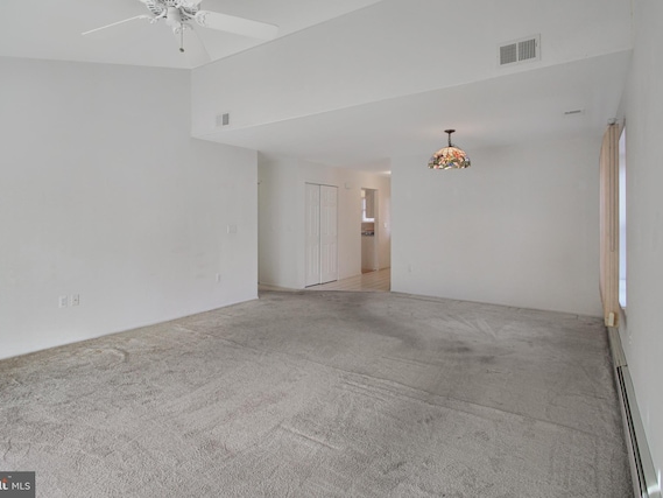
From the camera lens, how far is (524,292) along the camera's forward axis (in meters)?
5.64

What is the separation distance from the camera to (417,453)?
6.95 ft

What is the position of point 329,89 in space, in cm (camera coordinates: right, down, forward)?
(-2, -159, 385)

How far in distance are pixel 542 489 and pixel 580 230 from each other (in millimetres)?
4307

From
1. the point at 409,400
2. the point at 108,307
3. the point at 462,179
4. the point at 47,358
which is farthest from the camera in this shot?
the point at 462,179

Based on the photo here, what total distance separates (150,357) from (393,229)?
4516 millimetres

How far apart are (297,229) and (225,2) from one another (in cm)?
425

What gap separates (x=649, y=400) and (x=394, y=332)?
2.56 m

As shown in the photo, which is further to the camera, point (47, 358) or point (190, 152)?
point (190, 152)

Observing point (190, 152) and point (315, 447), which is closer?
point (315, 447)

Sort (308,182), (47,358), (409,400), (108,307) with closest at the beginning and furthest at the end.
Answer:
(409,400) → (47,358) → (108,307) → (308,182)

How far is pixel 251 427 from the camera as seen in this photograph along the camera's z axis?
238 cm

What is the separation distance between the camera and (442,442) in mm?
2218

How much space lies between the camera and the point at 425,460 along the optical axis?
2061mm

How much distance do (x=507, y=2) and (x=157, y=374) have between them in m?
4.08

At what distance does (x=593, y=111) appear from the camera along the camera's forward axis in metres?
3.96

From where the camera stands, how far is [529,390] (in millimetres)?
2905

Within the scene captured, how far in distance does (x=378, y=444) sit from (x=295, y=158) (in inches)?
221

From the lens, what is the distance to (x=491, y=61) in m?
3.08

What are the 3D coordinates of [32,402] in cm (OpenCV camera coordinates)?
(-213, 109, 272)

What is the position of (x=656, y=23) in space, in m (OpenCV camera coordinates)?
(1.52, -1.05, 1.83)

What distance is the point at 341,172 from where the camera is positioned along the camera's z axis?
8190 millimetres

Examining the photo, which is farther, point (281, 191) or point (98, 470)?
point (281, 191)
